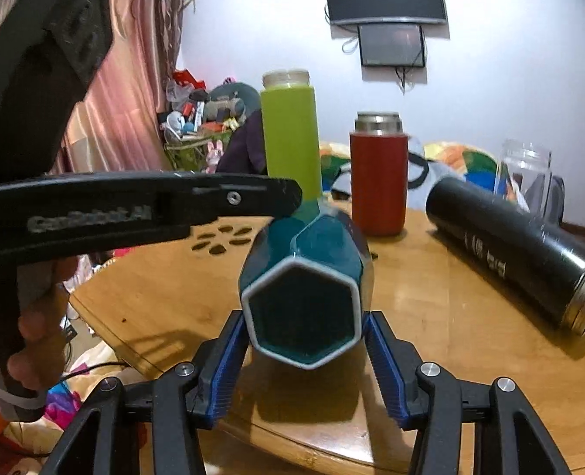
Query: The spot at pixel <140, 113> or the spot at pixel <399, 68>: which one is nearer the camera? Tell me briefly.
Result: The spot at pixel <399, 68> is the nearer one.
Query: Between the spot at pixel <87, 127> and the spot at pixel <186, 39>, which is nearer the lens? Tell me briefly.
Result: The spot at pixel <87, 127> is closest.
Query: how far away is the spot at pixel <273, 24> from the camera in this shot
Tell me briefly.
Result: Roughly 152 centimetres.
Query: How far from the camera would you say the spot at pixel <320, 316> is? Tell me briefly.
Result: The spot at pixel <320, 316> sits about 9 centimetres away.
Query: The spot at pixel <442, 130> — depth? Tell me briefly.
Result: 145 centimetres.
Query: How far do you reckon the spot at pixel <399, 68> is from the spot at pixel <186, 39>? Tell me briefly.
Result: About 182 centimetres apart.
